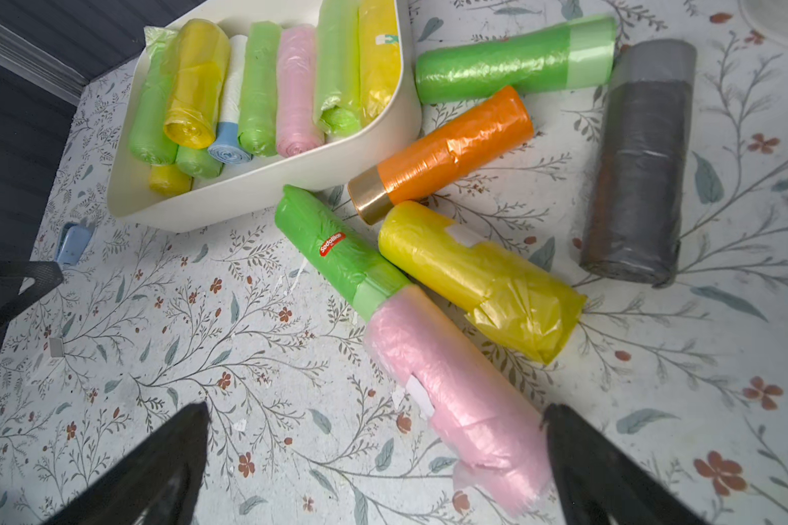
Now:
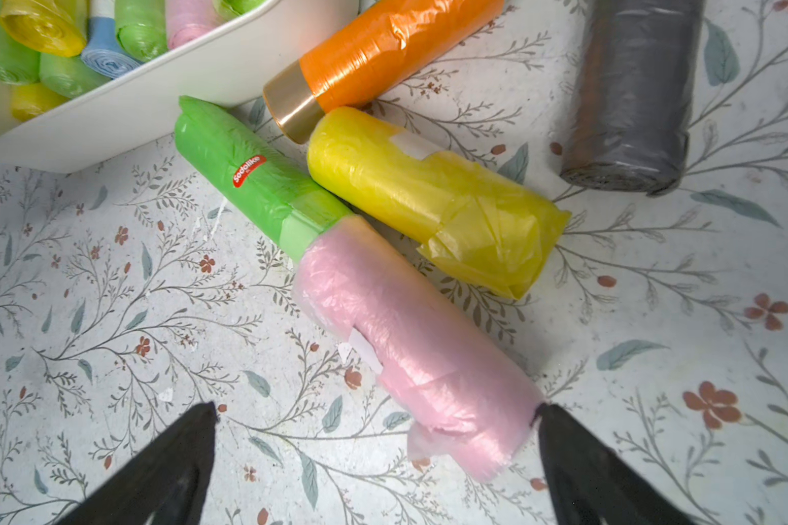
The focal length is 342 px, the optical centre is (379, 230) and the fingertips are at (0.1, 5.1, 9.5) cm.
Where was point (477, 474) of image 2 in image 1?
[510, 505]
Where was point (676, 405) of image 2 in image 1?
[688, 470]
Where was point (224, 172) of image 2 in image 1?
[312, 244]
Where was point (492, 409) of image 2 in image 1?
[524, 450]
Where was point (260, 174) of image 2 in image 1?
[341, 248]
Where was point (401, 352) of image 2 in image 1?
[450, 397]
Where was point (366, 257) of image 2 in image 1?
[423, 319]
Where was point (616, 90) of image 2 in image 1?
[619, 207]
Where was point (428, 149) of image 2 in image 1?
[474, 239]
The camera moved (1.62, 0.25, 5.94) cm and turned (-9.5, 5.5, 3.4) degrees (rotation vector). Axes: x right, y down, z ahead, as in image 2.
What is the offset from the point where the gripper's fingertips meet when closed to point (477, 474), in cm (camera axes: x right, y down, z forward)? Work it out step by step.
In image 1: (510, 505)
Lens distortion: small
Without the rotation = (510, 505) rotated by (9.5, -5.5, -3.4) degrees = (474, 410)
Disparity in y = 410 - 474 = -64 px
Pixels from centre = 410 - 230 = 180 px
Depth = (focal length * move down - pixels from centre * move ahead) / disparity = (342 * 0.25 - 180 * 5.94) / (-64) = (85.5 - 1069.2) / (-64) = -983.7 / (-64) = 15.4 cm
Right of the camera: about 4.4 cm
Down from the camera: about 10.3 cm
From the fingertips = (right, down, depth) - fingertips = (4.4, 10.3, 15.4) - (0.1, 5.1, 9.5) = (4.3, 5.2, 5.9) cm
Between the fingers? no
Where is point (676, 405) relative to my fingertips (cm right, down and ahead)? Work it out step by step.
In image 1: (688, 470)
Lens distortion: small
Without the rotation = (688, 470) rotated by (9.5, -5.5, -3.4) degrees = (620, 366)
Disparity in x = 620 - 676 = -56 px
Pixels from centre = 620 - 379 = 241 px
Depth = (focal length * move right - pixels from centre * move ahead) / disparity = (342 * 1.62 - 241 * 5.94) / (-56) = (554.04 - 1431.54) / (-56) = -877.5 / (-56) = 15.7 cm
Right of the camera: about 13.7 cm
Down from the camera: about 7.5 cm
From the fingertips = (right, down, depth) - fingertips = (13.7, 7.5, 15.7) - (0.1, 5.1, 9.5) = (13.6, 2.4, 6.2) cm
Between the fingers? no
